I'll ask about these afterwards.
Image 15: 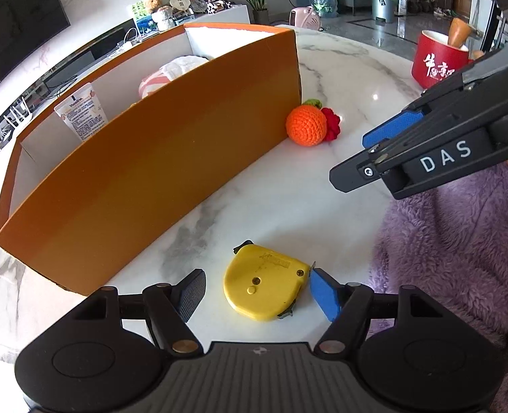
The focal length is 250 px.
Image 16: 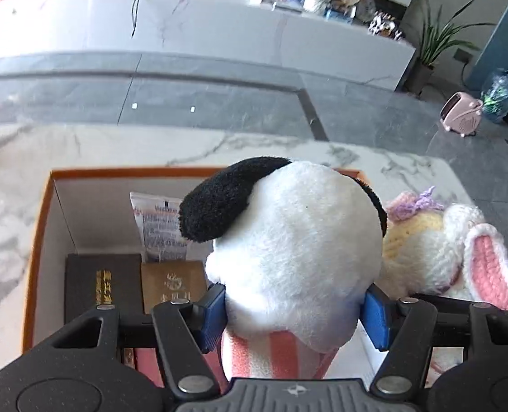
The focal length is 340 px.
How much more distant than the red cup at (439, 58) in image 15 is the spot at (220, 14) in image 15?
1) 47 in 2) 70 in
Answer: 1)
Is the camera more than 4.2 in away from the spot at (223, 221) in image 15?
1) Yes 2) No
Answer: 1)
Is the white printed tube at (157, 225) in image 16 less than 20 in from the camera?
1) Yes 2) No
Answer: 1)
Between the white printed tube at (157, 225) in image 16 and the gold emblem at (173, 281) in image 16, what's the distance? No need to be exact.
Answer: 2 in
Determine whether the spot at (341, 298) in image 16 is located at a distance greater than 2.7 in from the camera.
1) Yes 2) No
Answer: 1)
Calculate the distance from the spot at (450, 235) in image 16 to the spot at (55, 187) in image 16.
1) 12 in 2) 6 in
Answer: 1)
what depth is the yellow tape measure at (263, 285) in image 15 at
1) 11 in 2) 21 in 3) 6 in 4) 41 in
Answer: 3)
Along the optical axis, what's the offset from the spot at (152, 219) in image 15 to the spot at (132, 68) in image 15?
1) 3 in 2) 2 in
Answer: 1)
